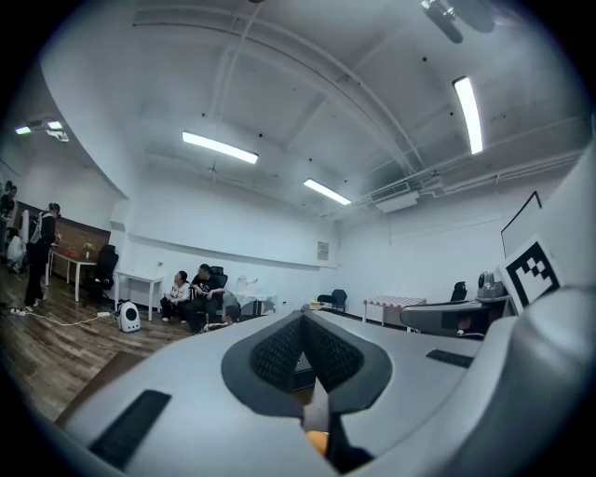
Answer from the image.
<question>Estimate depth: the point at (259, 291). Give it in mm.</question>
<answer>I'd say 3428 mm.</answer>
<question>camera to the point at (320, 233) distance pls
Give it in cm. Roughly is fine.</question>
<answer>It's 466 cm away.</answer>
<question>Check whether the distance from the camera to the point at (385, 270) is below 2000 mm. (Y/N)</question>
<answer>N</answer>
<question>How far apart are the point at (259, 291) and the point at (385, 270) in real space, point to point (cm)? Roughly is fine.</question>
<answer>It comes to 339 cm.</answer>
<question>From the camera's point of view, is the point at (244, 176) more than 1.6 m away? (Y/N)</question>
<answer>Y</answer>
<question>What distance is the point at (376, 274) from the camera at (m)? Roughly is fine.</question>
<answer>3.60 m.</answer>
